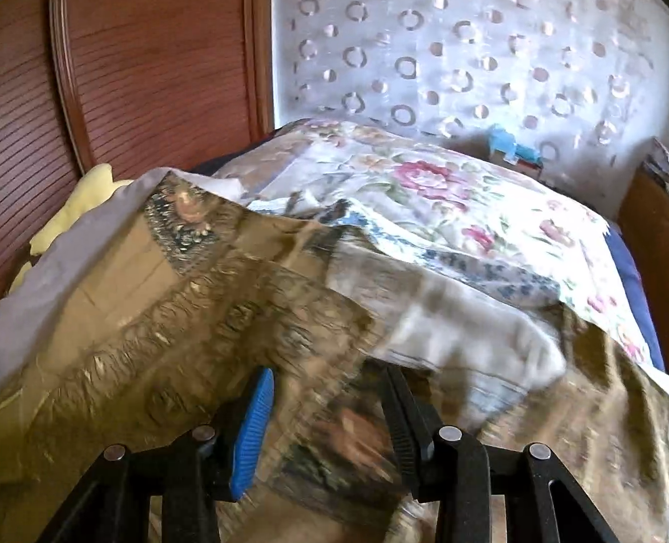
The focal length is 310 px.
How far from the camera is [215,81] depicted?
31.75 inches

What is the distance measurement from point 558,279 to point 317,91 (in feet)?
5.727

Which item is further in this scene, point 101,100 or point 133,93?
point 133,93

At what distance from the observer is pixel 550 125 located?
1320 mm

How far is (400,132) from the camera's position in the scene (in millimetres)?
1745

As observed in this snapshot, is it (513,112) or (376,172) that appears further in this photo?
(513,112)

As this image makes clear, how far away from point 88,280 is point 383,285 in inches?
7.77

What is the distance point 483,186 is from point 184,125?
3.155ft

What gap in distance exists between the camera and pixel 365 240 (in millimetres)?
225

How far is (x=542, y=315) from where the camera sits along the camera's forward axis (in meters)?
0.187

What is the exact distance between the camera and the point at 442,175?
3.165 feet

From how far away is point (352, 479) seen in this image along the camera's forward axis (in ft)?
0.368

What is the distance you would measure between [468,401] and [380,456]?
0.052 metres

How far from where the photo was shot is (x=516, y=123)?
1.416 meters

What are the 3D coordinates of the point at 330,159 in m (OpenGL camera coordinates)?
(-0.010, 0.363, -0.969)

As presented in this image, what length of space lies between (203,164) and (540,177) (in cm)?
158.4

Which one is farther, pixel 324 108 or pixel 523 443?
pixel 324 108

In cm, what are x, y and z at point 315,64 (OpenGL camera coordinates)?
(-10.5, 129.9, -163.7)

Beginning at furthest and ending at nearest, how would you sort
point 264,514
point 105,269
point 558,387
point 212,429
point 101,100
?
point 101,100, point 105,269, point 558,387, point 264,514, point 212,429

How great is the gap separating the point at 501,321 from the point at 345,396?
11.3cm

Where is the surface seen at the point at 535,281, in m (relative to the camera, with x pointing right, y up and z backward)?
(0.373, -0.010, -0.495)

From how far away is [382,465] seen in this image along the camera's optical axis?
11.7 centimetres

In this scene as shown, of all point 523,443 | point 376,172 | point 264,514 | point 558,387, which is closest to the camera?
point 264,514
